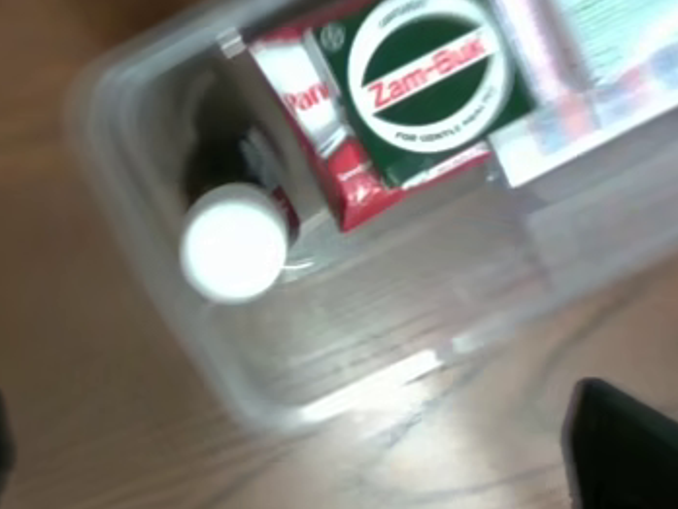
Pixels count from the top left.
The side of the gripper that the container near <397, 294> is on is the right.
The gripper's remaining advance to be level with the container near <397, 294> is 18.3 cm.
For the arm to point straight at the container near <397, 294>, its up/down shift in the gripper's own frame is 10.7 cm down.
